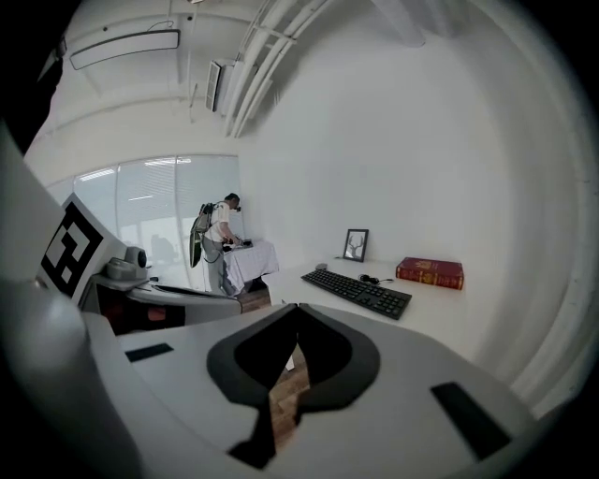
Camera-to-point (x=282, y=162) range? I need it in centimetres. Format: JSON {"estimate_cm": 153}
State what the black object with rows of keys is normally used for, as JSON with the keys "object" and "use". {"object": "keyboard", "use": "typing text and commands into a computer"}
Distance between point (x=282, y=162) and the keyboard seen at (x=359, y=293) please
I need it in centimetres. Format: JSON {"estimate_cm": 157}
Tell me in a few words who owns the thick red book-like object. Can't tell from the photo.
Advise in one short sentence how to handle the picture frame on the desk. Grip it gently by the edges of its frame so it doesn't tip over or get its front scratched.
